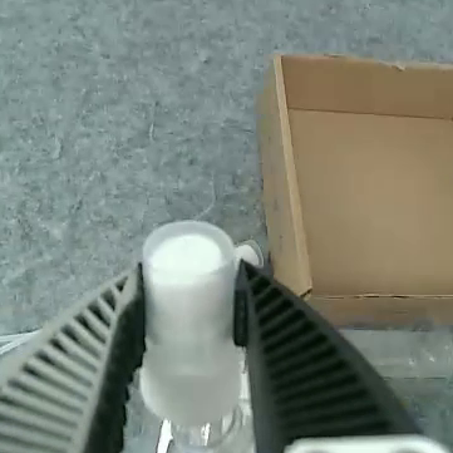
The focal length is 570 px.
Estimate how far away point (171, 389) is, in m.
0.144
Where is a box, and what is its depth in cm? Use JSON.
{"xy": [414, 309], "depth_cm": 34.1}
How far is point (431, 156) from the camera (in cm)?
43.5
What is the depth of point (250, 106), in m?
0.446
